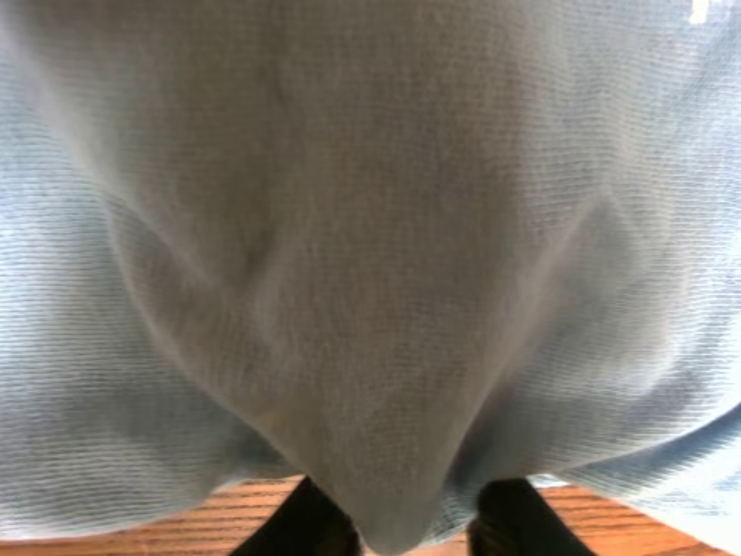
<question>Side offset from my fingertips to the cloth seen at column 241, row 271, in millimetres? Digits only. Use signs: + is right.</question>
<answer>-27</answer>
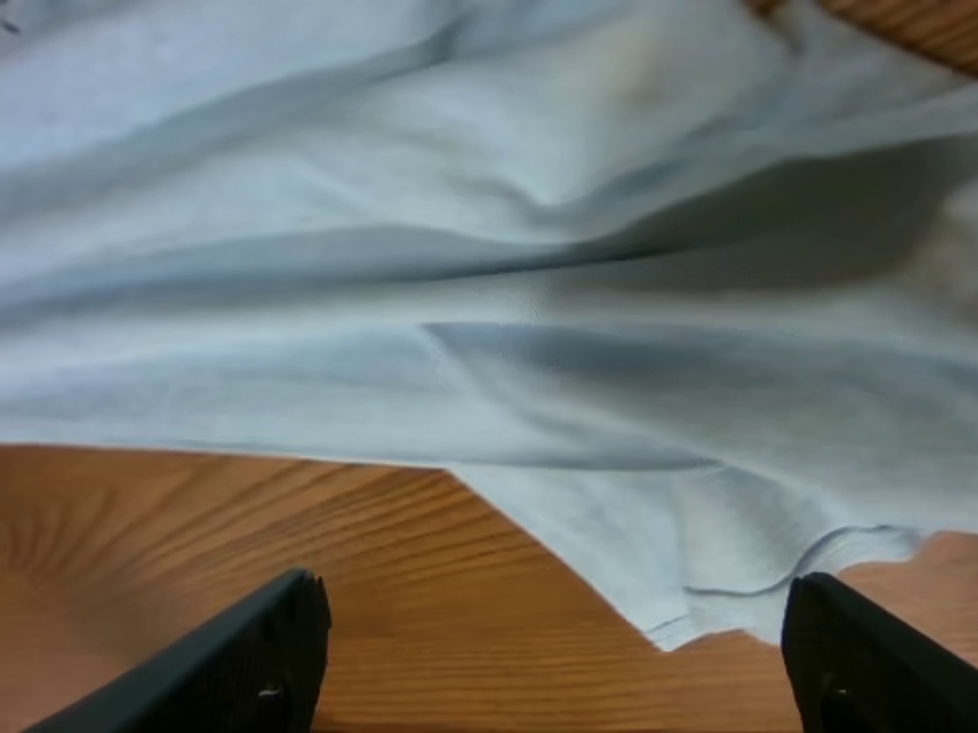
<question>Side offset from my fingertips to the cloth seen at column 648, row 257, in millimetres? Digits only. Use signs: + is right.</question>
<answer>28</answer>
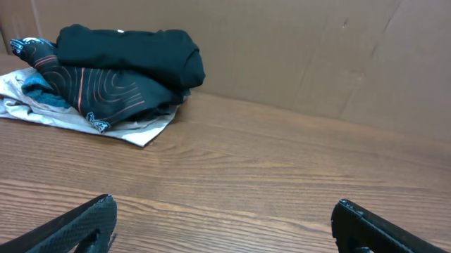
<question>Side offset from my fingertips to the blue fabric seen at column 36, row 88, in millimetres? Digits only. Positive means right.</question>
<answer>-290</answer>
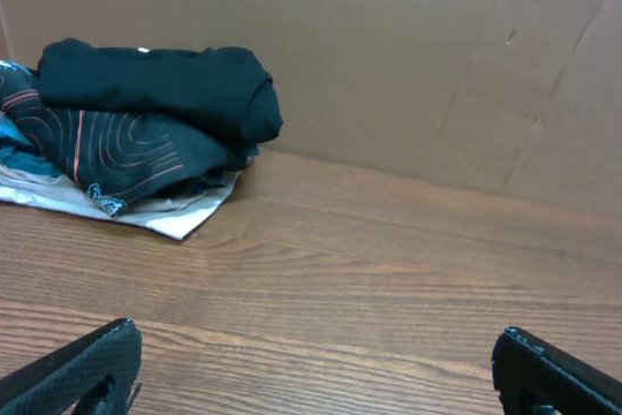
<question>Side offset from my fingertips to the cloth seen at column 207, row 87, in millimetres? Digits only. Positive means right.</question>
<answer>-116</answer>
